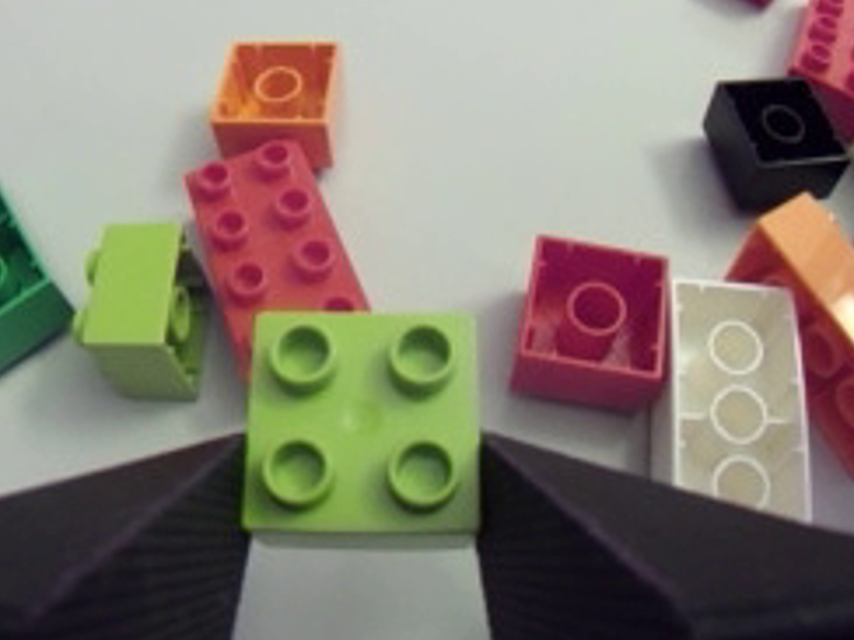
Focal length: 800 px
> Suppose the picture is mirrored top-to-bottom. Is the orange square brick at <278, 92> then to the left or right of the small lime brick at <141, 309>?
(A) left
(B) right
B
> Pulled directly away from the camera, would the small lime brick at <141, 309> lead the way ahead of the lime square brick at <362, 414>?
(A) yes
(B) no
A
> Does a tool sliding straight from the small lime brick at <141, 309> to the orange square brick at <278, 92> move toward the image's right edge?
(A) yes
(B) no
A
> If an ultrasonic sensor beside the lens pinged both, which echo would return last: the red brick at <278, 239> or the lime square brick at <362, 414>?
(A) the red brick
(B) the lime square brick
A
> To look directly at the red brick at <278, 239>, should a person sharing the camera's viewpoint turn right or left?
(A) left
(B) right
A
